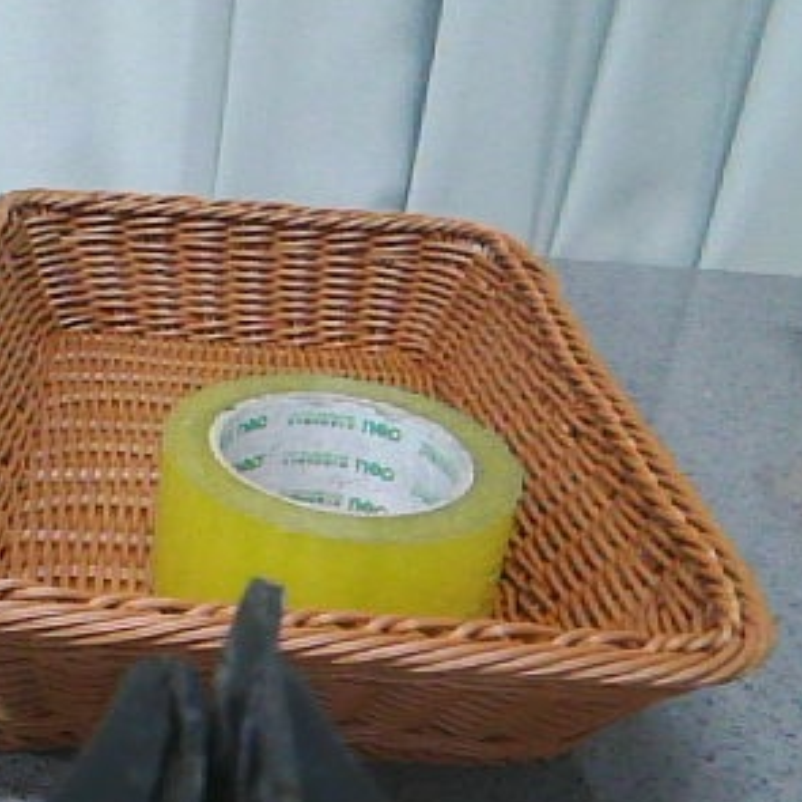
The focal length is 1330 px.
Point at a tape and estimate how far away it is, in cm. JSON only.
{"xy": [251, 504], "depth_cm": 37.4}
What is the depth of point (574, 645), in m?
0.323
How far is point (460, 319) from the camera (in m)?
0.598
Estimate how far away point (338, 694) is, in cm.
33.8
